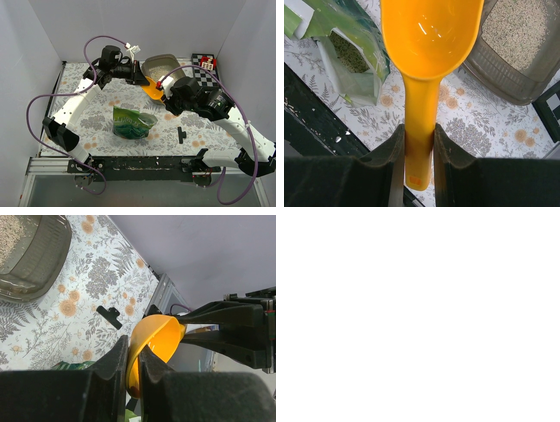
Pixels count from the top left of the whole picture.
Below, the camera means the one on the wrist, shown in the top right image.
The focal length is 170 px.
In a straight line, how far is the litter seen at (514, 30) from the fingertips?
About 17.2 in.

